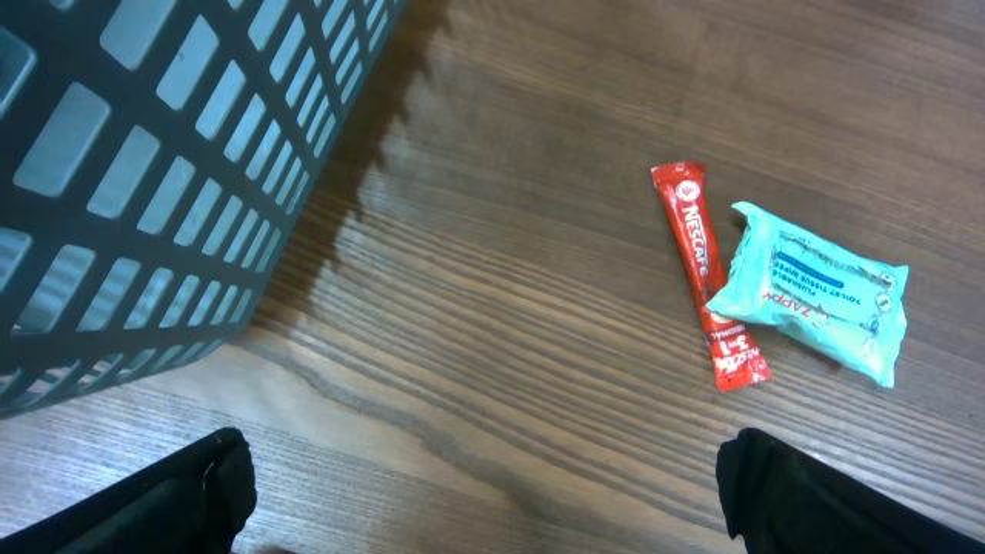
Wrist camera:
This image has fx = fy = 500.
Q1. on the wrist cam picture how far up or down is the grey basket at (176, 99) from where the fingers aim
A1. 5.5 cm up.

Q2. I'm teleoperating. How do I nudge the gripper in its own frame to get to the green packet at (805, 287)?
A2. 19.2 cm to the right, then 6.7 cm down, then 20.3 cm forward.

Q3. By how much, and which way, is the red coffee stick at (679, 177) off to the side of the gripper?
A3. 12.5 cm to the right.

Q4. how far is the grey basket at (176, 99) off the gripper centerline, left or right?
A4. 9.5 cm to the left.

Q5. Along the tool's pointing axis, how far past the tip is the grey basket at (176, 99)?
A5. 8.7 cm.

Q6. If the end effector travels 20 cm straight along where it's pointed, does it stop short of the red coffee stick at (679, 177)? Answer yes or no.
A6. Yes.

